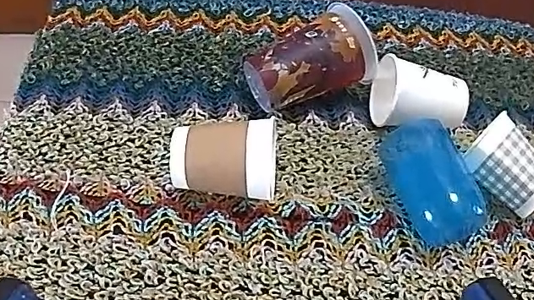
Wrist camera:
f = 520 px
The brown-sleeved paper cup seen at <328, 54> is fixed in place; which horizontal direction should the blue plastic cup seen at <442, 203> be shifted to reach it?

Left.

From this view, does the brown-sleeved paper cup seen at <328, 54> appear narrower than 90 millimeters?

Yes.

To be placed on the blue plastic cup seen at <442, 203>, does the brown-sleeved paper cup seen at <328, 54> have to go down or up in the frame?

Down.

